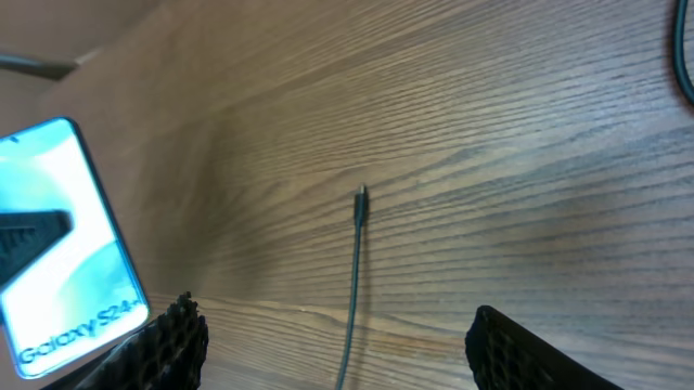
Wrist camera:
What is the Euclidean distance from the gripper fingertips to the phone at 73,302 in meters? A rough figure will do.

0.21 m

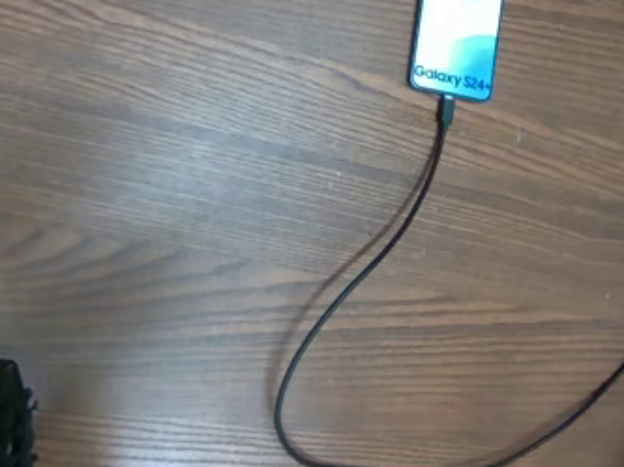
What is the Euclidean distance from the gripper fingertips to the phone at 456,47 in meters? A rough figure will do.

0.44 m

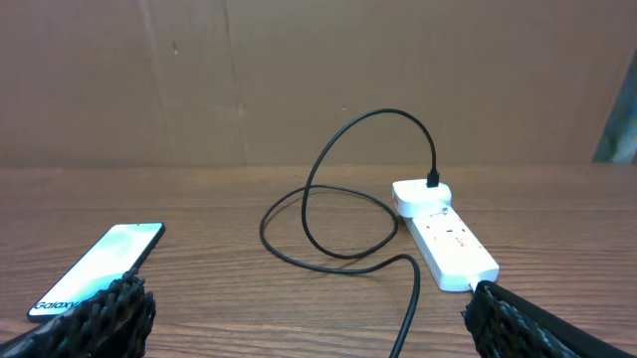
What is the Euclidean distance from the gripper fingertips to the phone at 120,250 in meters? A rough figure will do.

0.40 m

